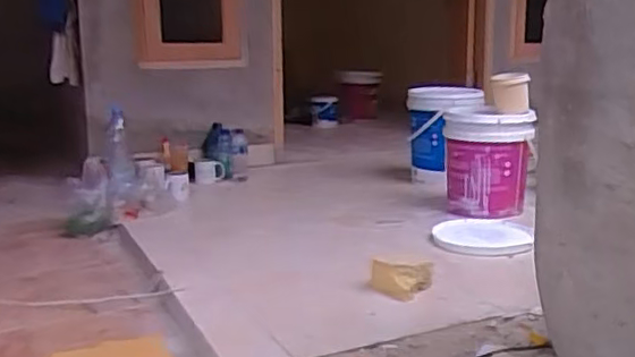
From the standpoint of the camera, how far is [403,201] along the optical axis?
2281 mm

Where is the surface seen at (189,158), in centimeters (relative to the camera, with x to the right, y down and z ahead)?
(-48.0, -7.6, 266.4)

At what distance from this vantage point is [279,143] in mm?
2956

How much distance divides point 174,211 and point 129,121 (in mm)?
746

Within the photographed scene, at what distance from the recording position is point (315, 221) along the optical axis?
81.89 inches

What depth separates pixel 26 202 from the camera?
2.40 metres

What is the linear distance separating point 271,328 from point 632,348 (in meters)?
0.73

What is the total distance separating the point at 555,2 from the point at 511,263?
2.928ft

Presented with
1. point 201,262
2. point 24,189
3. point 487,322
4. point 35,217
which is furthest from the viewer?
point 24,189

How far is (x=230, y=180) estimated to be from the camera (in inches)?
104.59

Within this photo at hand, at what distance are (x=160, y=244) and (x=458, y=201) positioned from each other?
886 mm

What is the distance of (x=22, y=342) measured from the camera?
1.43 m

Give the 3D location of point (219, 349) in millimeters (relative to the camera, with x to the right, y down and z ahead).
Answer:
(-189, 333, 1353)

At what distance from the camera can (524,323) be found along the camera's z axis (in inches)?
52.91

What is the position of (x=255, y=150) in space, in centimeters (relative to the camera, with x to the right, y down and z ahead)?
(-25.2, -11.6, 287.0)

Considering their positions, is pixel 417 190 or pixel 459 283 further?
pixel 417 190

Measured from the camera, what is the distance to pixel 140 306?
1.58 meters

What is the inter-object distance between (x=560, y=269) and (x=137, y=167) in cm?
192.3

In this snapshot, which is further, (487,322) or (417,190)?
(417,190)

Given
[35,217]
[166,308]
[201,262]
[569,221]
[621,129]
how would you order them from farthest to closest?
[35,217]
[201,262]
[166,308]
[569,221]
[621,129]

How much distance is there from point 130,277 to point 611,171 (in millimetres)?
1215

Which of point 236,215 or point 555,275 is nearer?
point 555,275

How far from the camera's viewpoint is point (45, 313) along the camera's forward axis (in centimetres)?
159.1
